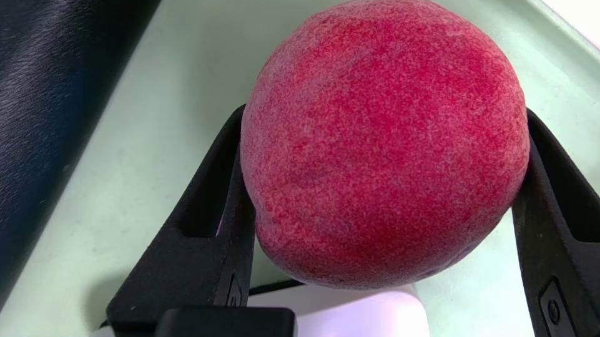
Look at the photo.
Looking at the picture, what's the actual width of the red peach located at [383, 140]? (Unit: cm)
Around 6.4cm, I'd say.
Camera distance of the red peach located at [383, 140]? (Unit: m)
0.079m or so.
